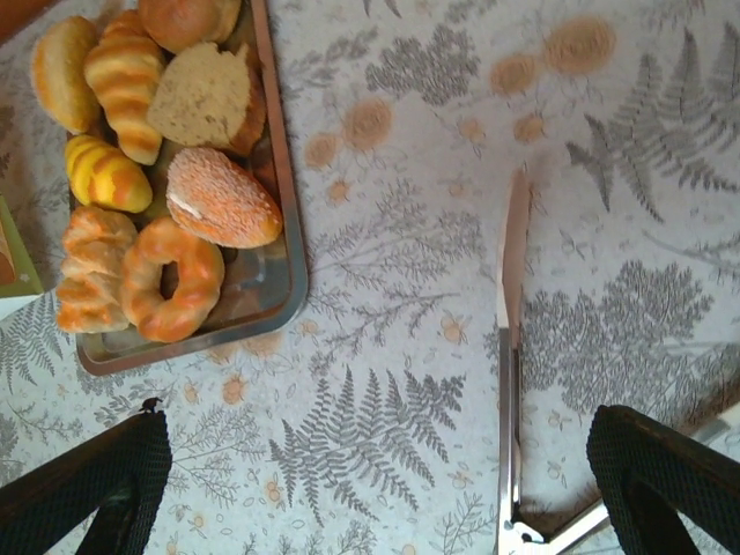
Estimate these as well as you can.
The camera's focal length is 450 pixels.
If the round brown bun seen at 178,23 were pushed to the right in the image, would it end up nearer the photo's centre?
yes
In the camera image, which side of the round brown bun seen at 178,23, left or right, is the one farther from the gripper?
left
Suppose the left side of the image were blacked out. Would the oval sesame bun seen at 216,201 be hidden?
yes
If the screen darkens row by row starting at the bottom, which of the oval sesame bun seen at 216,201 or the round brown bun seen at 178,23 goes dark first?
the oval sesame bun
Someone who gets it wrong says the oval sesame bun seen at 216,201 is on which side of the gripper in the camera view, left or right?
right
